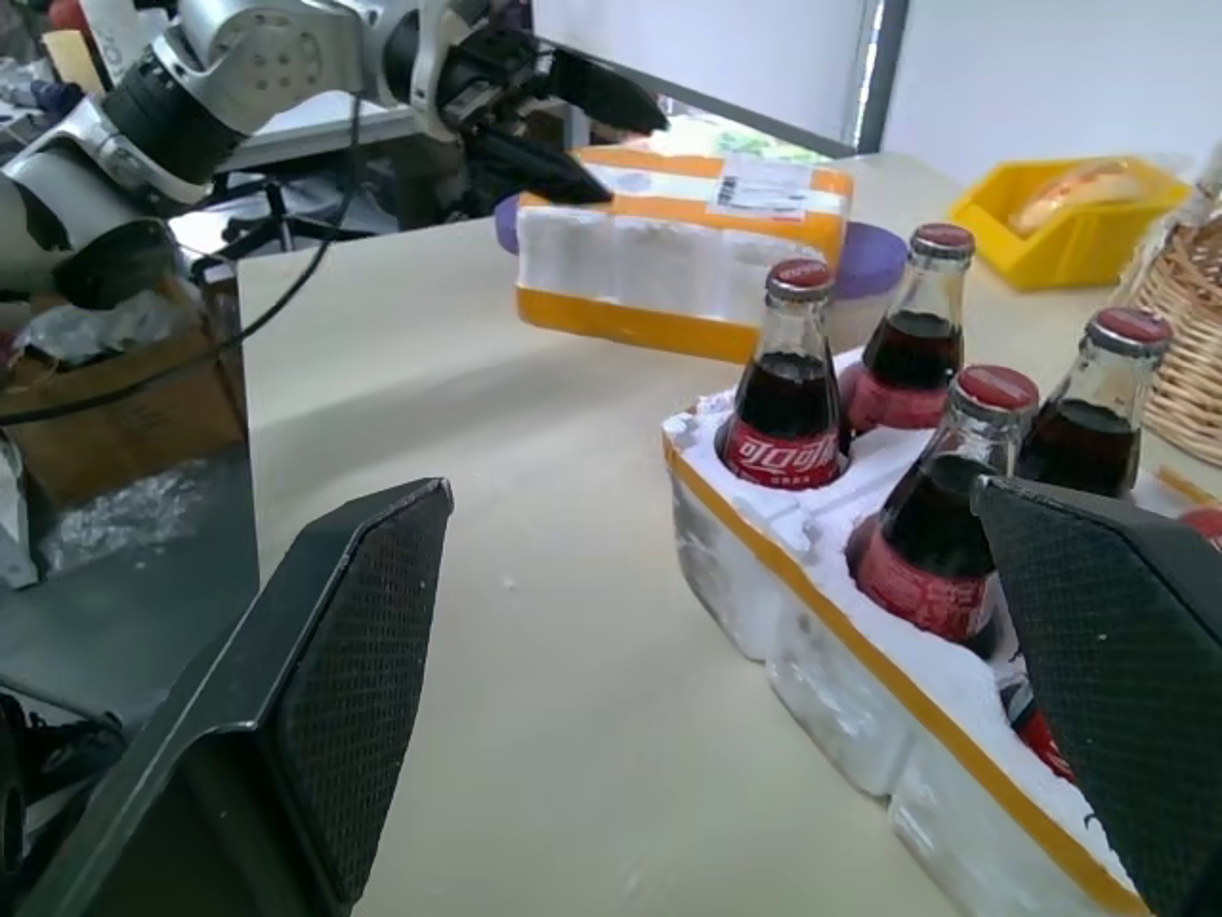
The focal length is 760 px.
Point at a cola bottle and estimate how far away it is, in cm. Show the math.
Pixel: (913, 352)
Opposite edges: (885, 425), (964, 230)
Size in pixels = √((964 - 885)² + (425 - 230)²) = 210 px
Actual size ≈ 9.5 cm
Distance = focal length × actual size / size in pixels = 760 × 9.5 / 210 = 34.4 cm
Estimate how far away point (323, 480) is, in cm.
48.5
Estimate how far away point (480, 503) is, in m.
0.471
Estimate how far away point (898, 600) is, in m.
0.288
